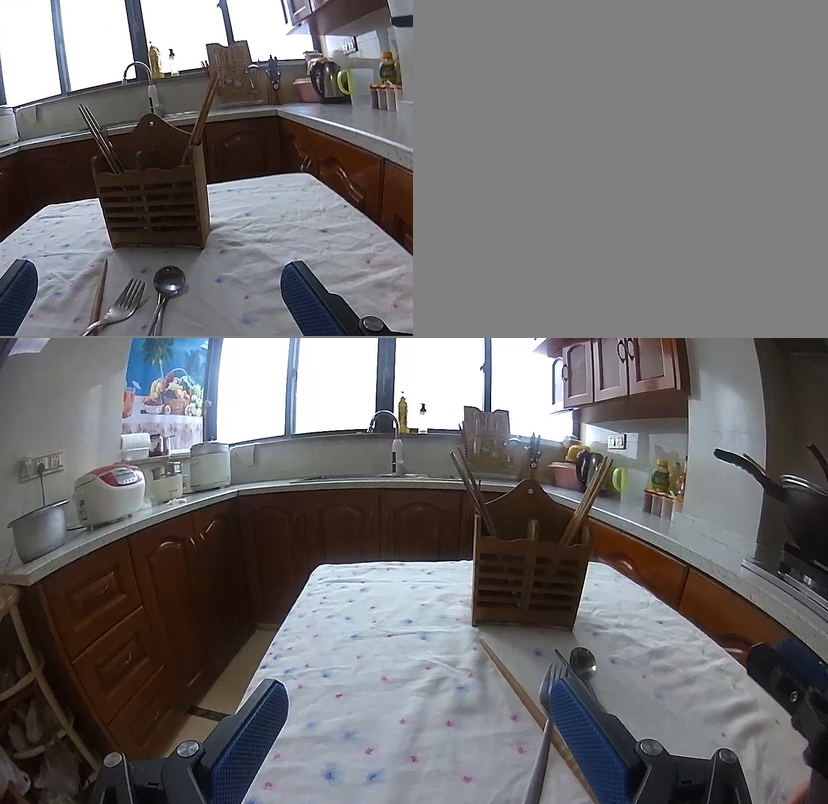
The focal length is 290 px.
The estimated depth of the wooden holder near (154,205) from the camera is 15.1 inches.
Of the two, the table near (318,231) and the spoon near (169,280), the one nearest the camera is the spoon.
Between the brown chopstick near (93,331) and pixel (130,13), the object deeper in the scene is pixel (130,13).
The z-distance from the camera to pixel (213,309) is 10.4 inches.
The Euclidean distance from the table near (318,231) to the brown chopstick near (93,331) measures 12.3 inches.
